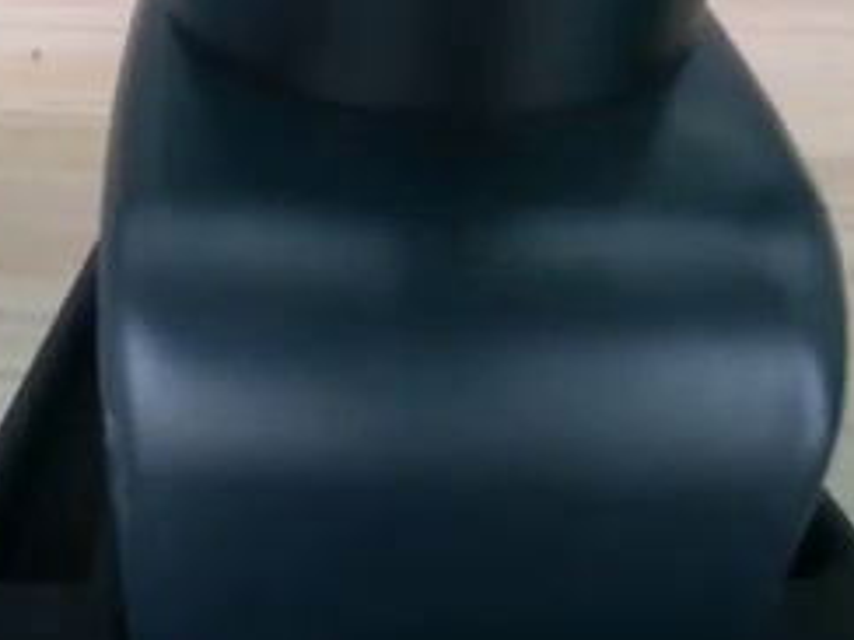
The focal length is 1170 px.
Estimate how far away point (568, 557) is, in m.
0.06
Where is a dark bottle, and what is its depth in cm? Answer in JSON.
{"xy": [474, 278], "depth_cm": 5.7}
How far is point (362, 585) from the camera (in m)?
0.06
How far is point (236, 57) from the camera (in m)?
0.07
